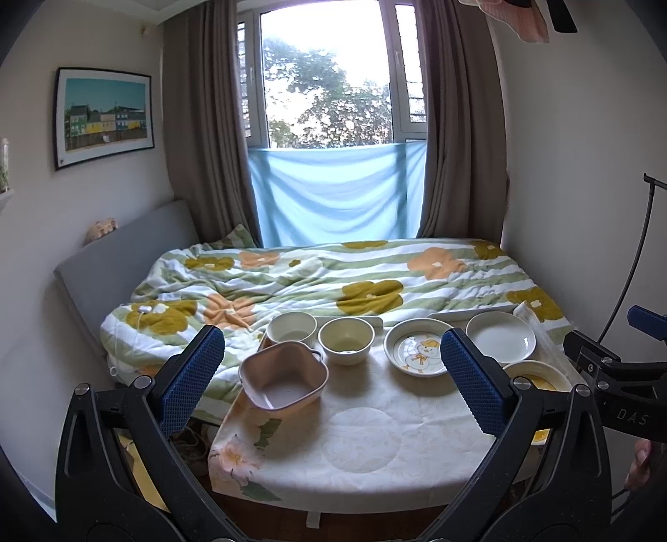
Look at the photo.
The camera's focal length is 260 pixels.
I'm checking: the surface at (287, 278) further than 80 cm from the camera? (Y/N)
Y
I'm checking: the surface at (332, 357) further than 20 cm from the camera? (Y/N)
Y
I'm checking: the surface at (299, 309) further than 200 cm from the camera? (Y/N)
N
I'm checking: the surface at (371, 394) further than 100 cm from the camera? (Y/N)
N
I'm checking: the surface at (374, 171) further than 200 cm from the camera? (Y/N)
N
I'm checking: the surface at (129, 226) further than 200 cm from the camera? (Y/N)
N
